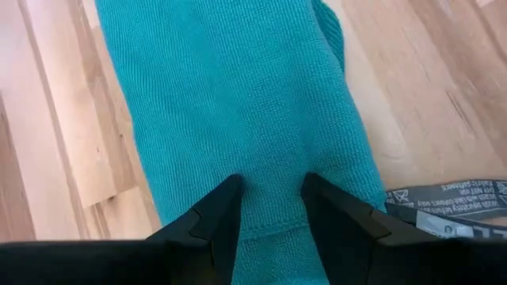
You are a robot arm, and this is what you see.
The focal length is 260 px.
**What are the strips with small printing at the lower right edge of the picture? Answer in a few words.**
fabric labels

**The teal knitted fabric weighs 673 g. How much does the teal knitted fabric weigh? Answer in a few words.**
673 g

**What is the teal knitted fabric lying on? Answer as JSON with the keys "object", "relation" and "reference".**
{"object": "teal knitted fabric", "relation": "on", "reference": "wooden surface"}

**right of the claw: the point @ (x=444, y=227)? Yes or no?**
yes

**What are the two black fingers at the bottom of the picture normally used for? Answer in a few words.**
gripping and holding things

